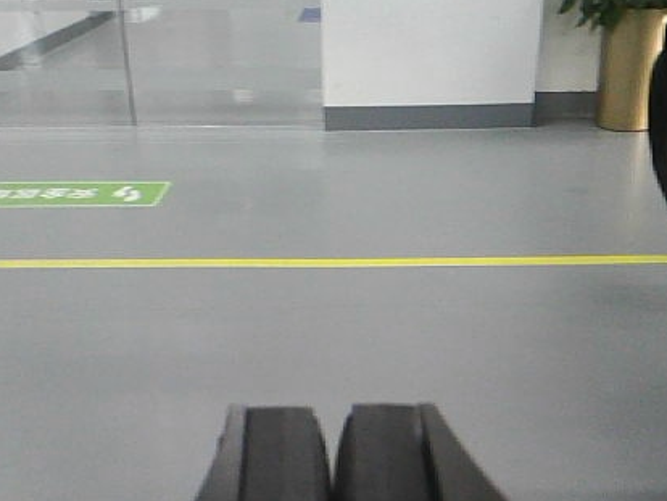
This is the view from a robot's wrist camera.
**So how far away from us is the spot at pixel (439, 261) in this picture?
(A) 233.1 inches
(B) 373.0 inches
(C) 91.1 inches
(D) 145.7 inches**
C

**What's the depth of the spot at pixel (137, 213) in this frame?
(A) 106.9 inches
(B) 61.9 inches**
A

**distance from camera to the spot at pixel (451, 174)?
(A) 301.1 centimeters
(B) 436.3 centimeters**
A

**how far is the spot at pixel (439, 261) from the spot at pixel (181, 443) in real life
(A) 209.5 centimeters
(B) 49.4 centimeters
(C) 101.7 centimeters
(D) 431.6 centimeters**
C

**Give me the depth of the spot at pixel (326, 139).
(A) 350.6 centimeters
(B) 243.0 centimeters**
A

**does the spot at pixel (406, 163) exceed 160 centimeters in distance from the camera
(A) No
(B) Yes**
B

